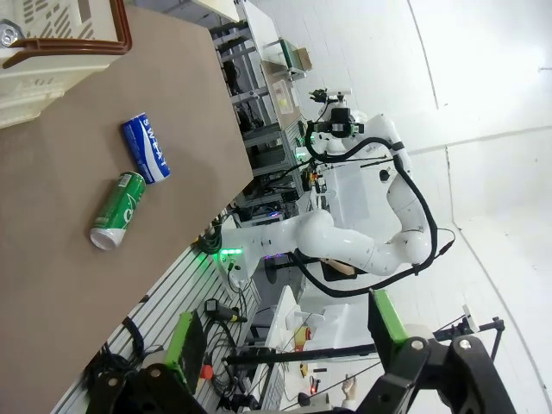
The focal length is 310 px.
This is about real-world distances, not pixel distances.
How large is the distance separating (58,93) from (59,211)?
181 mm

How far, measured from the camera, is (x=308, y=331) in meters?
1.309

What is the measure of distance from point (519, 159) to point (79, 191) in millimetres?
5006

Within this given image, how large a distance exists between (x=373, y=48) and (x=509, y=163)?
2534mm

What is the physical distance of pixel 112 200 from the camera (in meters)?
0.470

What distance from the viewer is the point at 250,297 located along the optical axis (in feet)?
4.143

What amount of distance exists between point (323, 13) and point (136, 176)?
12.923 feet

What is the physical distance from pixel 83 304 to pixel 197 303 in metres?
0.496

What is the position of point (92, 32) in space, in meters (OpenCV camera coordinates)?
(-0.208, -0.213, 0.281)

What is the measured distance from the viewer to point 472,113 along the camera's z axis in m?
3.465

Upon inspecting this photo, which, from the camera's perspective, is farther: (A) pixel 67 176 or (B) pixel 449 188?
(B) pixel 449 188

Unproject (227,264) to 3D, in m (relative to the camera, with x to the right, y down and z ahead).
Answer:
(-0.150, 0.176, 1.069)

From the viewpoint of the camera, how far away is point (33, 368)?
0.919 ft

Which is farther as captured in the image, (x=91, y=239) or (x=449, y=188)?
(x=449, y=188)

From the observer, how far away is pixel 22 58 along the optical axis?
170 millimetres

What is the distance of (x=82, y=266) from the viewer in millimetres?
431

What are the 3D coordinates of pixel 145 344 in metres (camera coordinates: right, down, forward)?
(-0.292, 0.306, 0.648)

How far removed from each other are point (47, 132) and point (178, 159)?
435 mm

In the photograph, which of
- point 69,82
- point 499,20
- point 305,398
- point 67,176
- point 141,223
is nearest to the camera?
point 69,82

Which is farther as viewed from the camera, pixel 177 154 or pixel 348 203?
pixel 348 203

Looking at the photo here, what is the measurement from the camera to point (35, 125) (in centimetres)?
36.5

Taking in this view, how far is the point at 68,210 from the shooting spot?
42.5cm

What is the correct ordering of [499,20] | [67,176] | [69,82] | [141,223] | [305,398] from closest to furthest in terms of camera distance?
[69,82]
[67,176]
[141,223]
[305,398]
[499,20]
